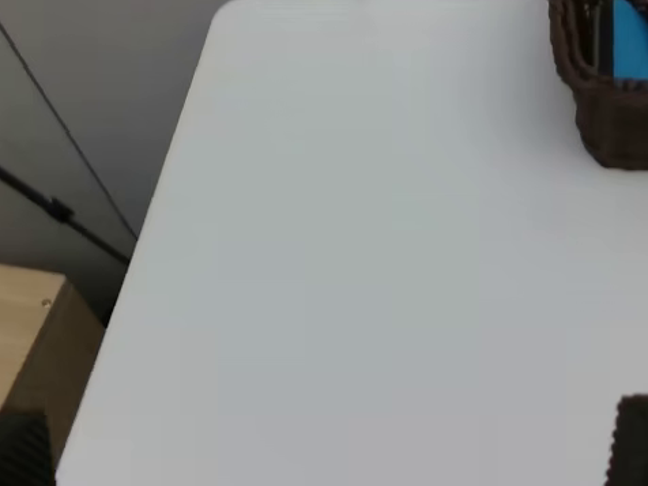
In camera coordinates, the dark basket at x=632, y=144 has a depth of 20 inches.
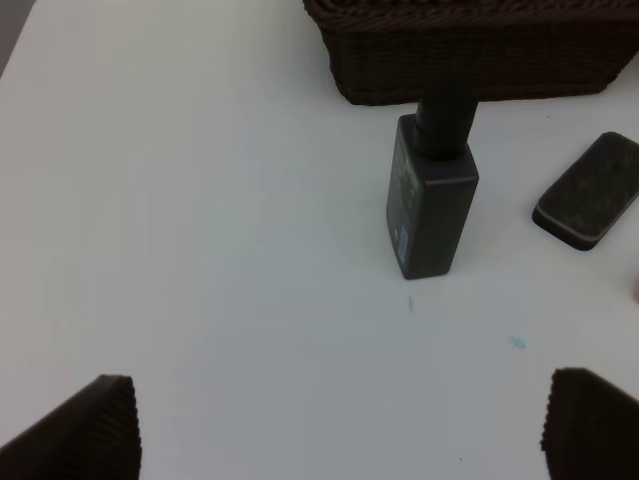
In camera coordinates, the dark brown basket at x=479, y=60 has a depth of 19 inches.
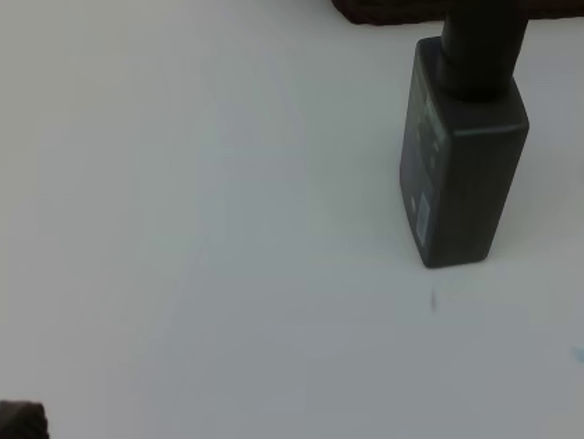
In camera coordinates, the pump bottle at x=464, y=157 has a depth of 13 inches.
